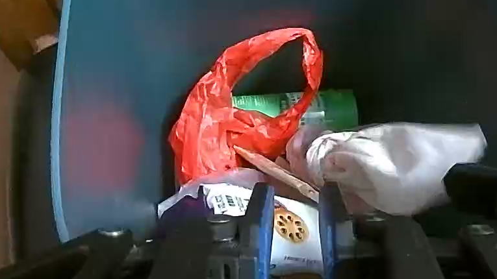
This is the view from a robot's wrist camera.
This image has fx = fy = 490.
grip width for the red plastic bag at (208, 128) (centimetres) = 11.4
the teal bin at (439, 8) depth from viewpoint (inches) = 12.0
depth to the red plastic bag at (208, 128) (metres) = 0.370
